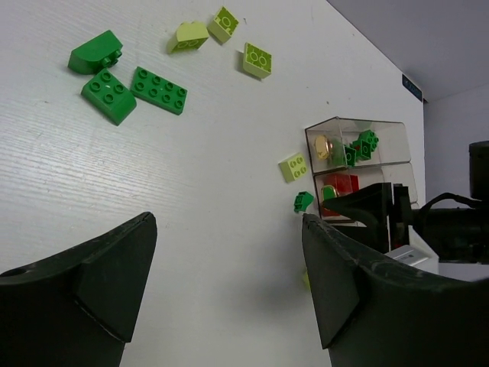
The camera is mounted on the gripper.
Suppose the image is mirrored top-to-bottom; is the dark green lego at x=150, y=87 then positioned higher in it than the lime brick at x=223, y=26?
Yes.

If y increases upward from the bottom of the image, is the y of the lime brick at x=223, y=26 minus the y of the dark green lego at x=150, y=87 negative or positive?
Positive.

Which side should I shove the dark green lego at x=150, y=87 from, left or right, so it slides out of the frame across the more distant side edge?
Left.

